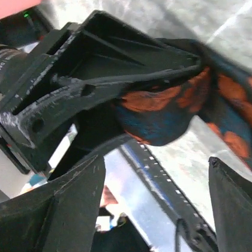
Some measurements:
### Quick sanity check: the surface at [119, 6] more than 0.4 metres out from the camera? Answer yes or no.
no

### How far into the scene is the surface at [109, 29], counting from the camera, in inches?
Maybe 7.3 inches.

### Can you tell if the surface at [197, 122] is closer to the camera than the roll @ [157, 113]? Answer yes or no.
no

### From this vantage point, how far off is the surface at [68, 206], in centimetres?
About 9.8 centimetres from the camera.

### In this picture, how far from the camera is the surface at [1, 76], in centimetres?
I'd say 17.5 centimetres.

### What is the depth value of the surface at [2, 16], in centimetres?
The surface at [2, 16] sits about 44.1 centimetres away.

